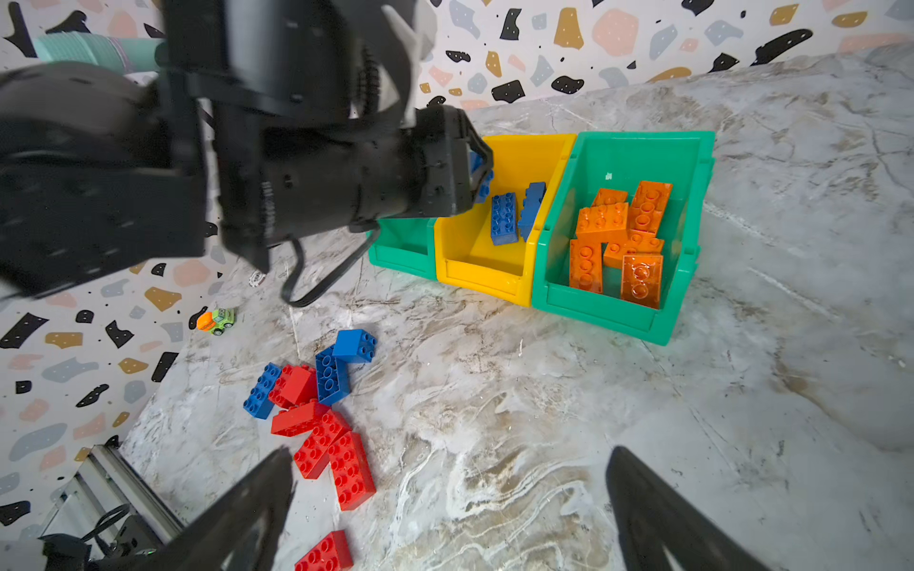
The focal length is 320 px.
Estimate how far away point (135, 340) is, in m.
0.59
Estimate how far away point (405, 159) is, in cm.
20.5
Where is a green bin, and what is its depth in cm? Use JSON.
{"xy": [614, 159], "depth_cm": 34.3}
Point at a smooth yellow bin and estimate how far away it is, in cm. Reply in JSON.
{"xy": [521, 163], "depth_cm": 40.4}
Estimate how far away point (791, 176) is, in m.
0.32
